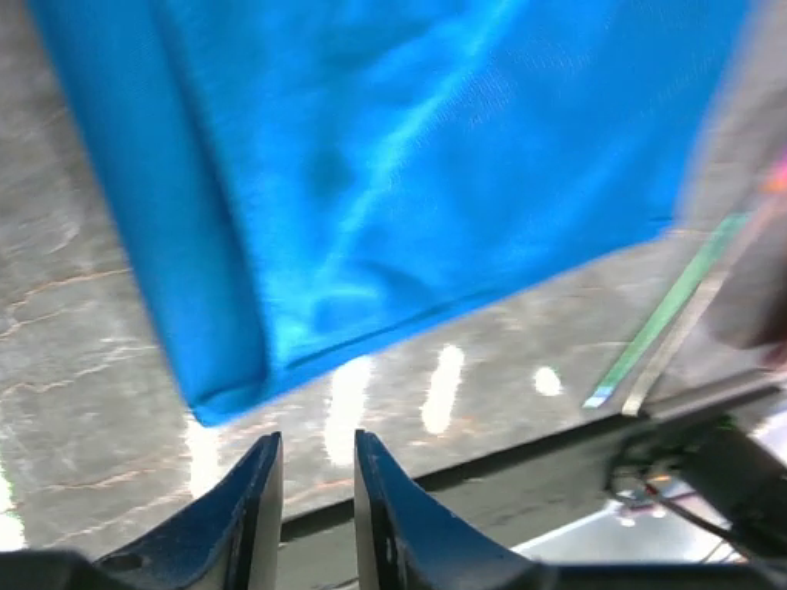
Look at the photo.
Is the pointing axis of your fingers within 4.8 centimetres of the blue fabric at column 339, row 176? Yes
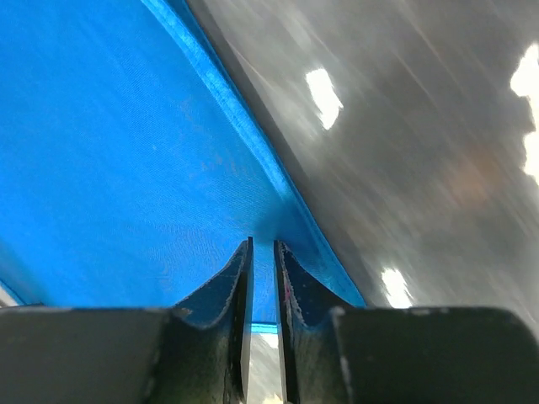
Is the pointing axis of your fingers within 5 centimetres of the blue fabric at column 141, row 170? No
